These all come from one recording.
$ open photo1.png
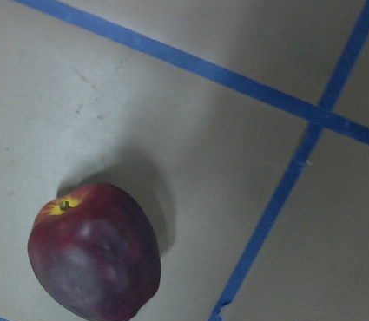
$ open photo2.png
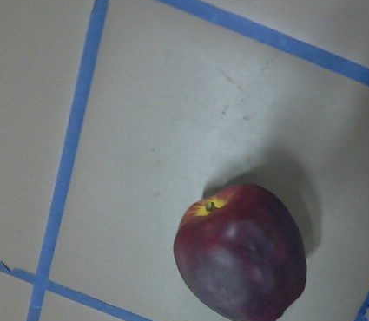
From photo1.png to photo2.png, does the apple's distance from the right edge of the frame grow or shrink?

Shrink

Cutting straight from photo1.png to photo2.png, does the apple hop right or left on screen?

Right

